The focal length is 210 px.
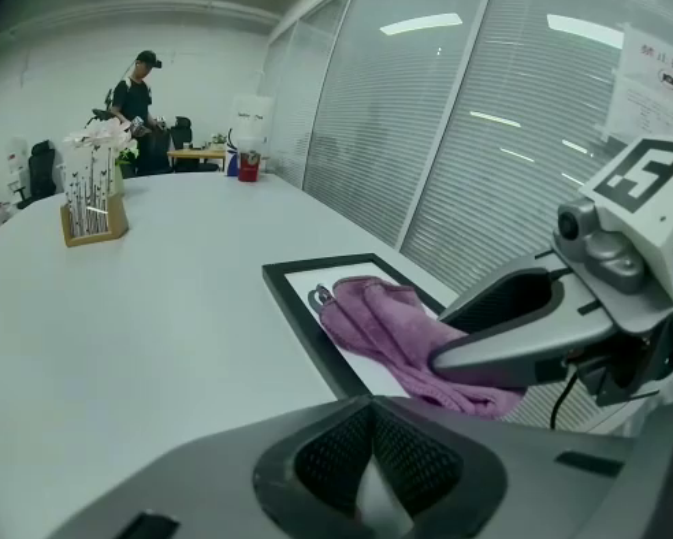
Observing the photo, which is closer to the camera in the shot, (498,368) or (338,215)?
(498,368)

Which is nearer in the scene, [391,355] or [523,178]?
[391,355]

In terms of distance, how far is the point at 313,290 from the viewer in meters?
0.195

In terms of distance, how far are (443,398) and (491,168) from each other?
78.2 cm

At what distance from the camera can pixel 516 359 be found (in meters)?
0.069

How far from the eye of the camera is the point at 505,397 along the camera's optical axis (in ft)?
0.258

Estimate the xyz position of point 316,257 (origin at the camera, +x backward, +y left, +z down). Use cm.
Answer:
(-26.7, 2.5, -1.5)

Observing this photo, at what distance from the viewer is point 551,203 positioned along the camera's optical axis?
1.362 feet

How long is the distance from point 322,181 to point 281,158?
0.978 metres

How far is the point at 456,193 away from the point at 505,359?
2.597 ft

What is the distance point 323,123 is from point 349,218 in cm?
77.2

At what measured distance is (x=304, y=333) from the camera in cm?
14.6

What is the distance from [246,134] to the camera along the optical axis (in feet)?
1.940

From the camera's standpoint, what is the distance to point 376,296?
12.3 cm

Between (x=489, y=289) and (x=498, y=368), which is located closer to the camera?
(x=498, y=368)

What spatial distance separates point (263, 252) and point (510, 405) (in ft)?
0.914

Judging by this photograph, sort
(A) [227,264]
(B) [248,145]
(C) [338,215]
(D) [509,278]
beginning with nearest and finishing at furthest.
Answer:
(D) [509,278] → (A) [227,264] → (C) [338,215] → (B) [248,145]

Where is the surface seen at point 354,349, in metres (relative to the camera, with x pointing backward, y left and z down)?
(-0.133, -0.012, 0.054)

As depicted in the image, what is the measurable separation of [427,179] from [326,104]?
107.7 centimetres

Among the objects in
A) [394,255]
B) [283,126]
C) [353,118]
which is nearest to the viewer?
[394,255]

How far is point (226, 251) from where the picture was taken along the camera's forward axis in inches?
9.70

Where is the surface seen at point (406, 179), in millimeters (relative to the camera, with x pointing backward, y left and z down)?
(-860, -303, -409)

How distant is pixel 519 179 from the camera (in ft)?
1.602
